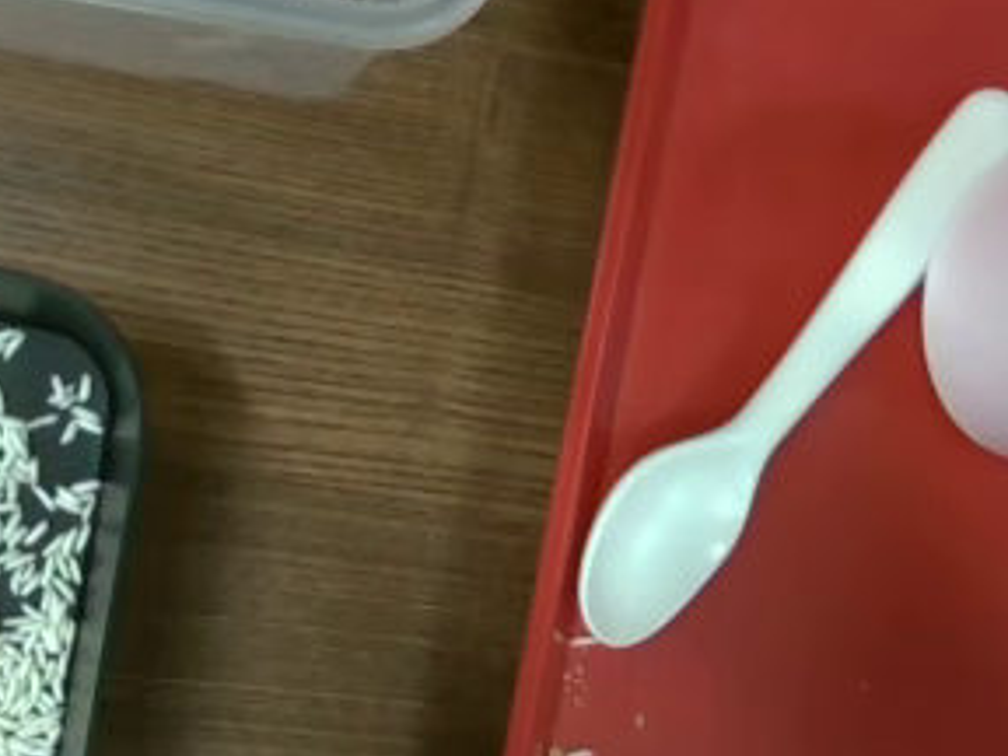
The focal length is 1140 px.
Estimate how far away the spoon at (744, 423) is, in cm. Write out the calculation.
Real size ≈ 15.6 cm
Edges: (591, 628), (992, 93)
Apparent size = √((992 − 591)² + (628 − 93)²) = 669 px
Distance from the camera = focal length × real size ÷ apparent size = 1140 × 15.6 ÷ 669 = 26.6 cm
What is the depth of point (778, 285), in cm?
26.7
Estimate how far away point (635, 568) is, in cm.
26.1
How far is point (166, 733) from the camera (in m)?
0.254
